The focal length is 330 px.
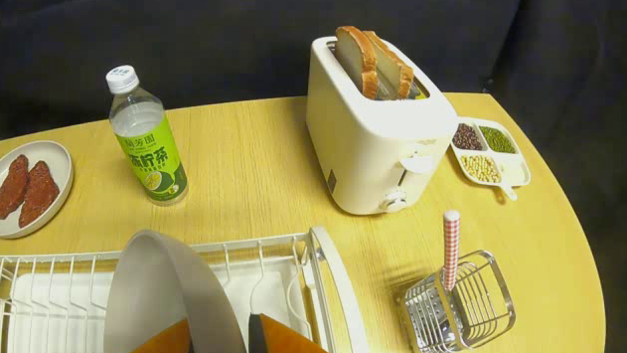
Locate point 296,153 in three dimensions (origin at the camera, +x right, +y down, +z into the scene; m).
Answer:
(-0.024, -0.039, 0.488)

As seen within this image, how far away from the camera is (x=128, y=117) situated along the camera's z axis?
0.280m

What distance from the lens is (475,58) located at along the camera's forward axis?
73.8cm

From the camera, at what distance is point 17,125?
466 mm

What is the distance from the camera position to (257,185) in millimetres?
441

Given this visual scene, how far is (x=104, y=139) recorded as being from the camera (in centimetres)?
46.7

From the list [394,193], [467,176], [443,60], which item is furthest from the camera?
[443,60]

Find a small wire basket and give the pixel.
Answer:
(462, 311)

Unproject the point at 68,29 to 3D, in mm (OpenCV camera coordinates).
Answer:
(-378, -292, 368)

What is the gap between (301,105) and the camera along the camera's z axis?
573 mm

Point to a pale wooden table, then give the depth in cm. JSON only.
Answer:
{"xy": [264, 177], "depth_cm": 45.1}

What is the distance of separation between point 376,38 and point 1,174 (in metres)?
0.633

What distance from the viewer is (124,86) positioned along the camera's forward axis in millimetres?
255

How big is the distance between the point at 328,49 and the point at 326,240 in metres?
0.282

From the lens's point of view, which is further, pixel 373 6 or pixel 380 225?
pixel 373 6

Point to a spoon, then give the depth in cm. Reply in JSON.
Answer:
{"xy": [449, 249], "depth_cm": 25.5}

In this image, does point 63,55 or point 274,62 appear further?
point 274,62

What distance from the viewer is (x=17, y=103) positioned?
427 mm

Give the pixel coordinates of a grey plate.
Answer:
[175, 316]

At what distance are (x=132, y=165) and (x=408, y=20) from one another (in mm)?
610

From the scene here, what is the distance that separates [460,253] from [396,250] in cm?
9.5

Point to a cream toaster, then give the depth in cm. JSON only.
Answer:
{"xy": [378, 138], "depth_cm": 30.5}

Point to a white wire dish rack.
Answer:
(35, 316)
